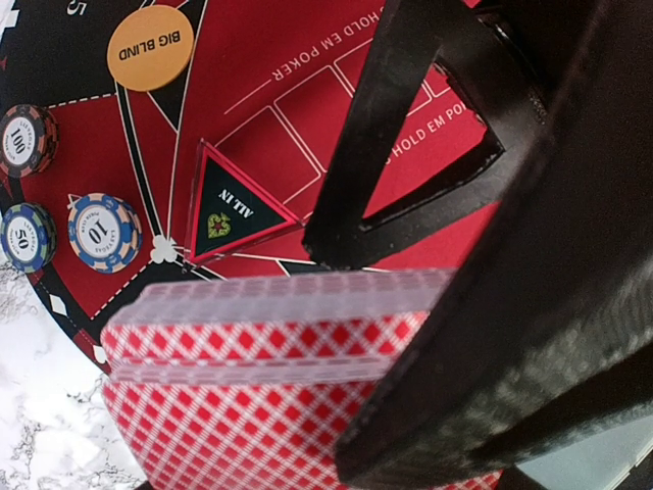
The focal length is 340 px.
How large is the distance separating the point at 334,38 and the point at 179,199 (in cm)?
11.6

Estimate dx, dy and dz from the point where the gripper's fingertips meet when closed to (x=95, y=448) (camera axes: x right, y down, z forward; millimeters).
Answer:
(-194, 107, 110)

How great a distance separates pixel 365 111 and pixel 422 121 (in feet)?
0.385

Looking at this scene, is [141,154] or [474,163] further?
[141,154]

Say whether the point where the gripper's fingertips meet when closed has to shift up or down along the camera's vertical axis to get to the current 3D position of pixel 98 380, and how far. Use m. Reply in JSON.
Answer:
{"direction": "down", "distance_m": 0.035}

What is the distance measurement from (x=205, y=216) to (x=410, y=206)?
0.116m

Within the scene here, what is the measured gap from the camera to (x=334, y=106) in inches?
6.51

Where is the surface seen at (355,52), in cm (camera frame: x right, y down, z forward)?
(1.2, -10.4, 15.9)

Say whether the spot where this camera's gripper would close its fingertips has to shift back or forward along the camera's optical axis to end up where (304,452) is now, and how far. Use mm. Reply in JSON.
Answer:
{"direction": "back", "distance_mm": 51}

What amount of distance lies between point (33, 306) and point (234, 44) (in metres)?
0.207

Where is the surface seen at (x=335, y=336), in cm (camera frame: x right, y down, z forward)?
(0.0, 1.0, 4.0)

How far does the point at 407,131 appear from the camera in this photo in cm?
17.4

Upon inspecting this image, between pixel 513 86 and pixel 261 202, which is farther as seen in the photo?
pixel 261 202

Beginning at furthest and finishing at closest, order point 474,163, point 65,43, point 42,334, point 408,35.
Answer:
point 42,334 → point 65,43 → point 474,163 → point 408,35

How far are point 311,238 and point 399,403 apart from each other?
0.058 metres

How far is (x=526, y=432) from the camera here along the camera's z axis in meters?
0.033

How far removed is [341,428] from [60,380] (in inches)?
9.97

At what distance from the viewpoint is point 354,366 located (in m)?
0.039

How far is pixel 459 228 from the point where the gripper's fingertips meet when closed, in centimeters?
14.2

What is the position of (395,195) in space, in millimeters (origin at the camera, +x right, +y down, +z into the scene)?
(34, -30, 182)

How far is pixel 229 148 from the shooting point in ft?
0.536

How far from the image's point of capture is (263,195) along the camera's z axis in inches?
6.61

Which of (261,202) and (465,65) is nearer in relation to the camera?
(465,65)

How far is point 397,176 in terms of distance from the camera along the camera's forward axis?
0.180 m

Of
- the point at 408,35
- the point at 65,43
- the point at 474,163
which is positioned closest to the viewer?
the point at 408,35

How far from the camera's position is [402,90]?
0.230 ft

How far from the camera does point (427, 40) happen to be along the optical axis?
0.211 ft
